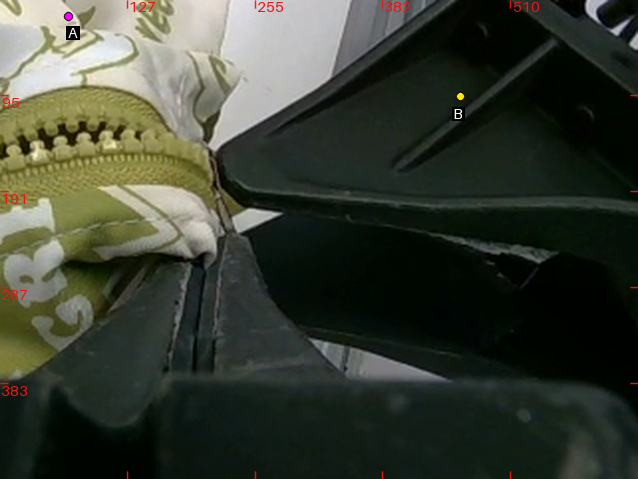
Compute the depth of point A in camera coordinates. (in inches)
8.1 inches

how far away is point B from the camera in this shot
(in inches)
6.8 inches

